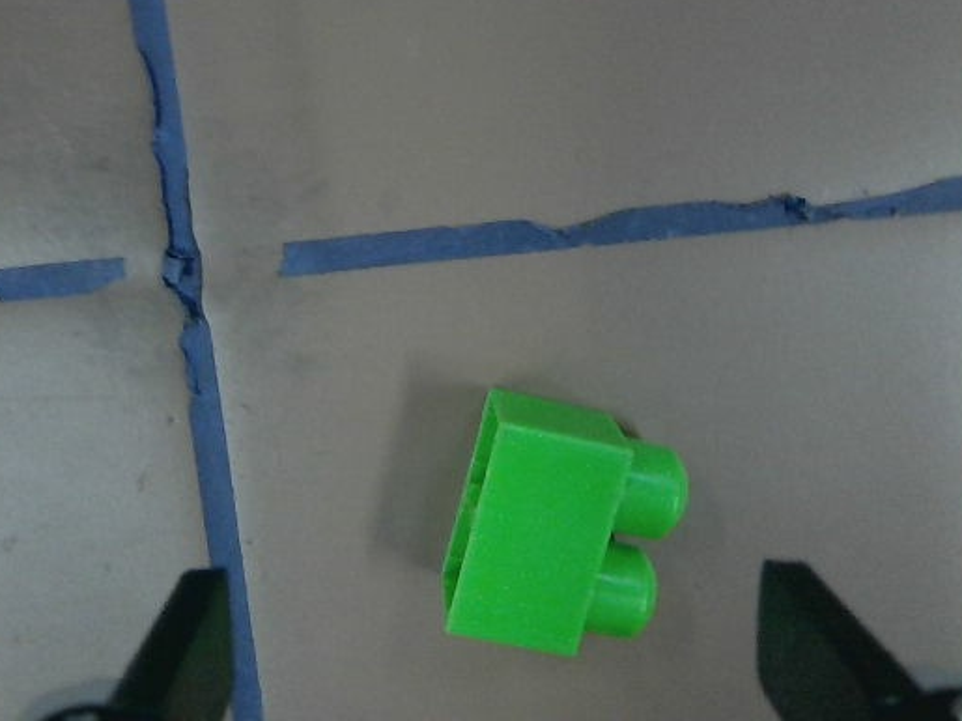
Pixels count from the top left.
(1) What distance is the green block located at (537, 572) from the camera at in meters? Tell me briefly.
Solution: Estimated at 0.236 metres.
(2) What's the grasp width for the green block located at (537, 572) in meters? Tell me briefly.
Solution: Approximately 0.056 metres.
